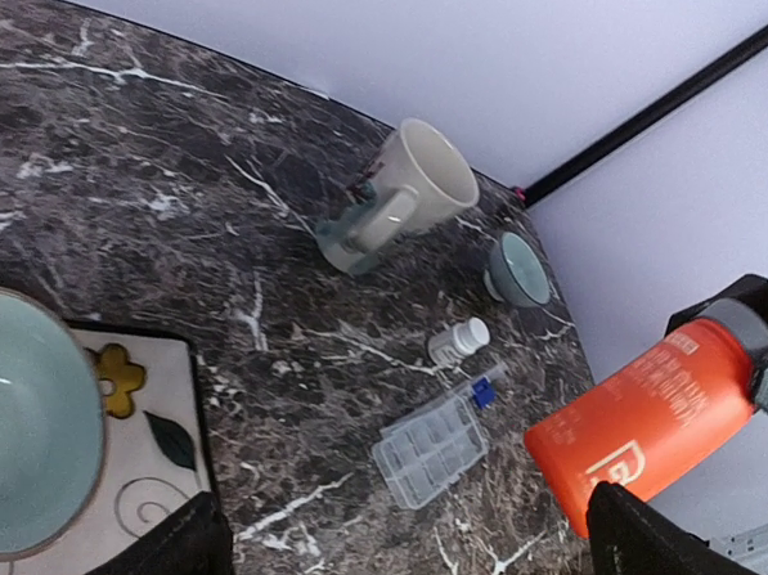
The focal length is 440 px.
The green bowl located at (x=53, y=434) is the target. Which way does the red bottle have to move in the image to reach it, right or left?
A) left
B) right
A) left
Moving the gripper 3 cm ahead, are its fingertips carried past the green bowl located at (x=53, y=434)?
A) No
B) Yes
A) No
